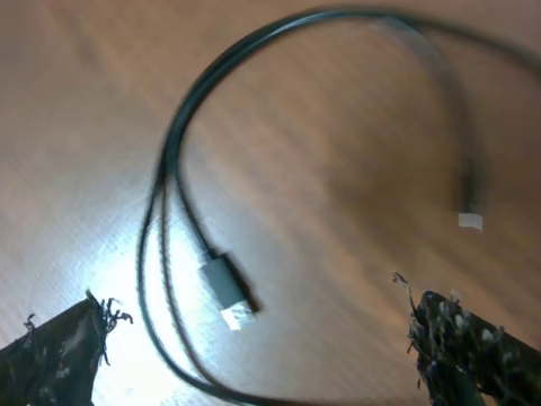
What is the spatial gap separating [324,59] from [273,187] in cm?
7.3

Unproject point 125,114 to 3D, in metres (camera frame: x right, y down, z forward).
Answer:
(-0.085, -0.052, 0.210)

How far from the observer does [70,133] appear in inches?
8.48

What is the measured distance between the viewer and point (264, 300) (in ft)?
0.669

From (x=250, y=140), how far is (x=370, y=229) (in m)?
0.079

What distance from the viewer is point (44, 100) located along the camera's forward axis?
21.7cm

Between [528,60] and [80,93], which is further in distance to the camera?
[80,93]

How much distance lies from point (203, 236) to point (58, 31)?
0.154 meters

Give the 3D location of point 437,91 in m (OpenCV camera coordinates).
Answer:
(0.084, -0.056, 0.187)

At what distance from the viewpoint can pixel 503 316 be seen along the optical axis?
188mm

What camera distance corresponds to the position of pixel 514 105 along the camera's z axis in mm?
183

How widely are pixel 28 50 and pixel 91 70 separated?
0.153ft

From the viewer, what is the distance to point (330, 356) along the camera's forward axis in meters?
0.201

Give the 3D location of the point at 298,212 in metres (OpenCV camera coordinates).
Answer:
(0.015, 0.005, 0.199)

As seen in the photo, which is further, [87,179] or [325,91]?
[87,179]

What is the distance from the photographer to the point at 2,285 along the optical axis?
0.227 metres

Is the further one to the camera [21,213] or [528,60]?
[21,213]

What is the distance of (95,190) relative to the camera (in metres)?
0.215

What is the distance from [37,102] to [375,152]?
204 millimetres

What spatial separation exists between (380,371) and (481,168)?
117mm

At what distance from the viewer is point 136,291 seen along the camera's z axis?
214 mm
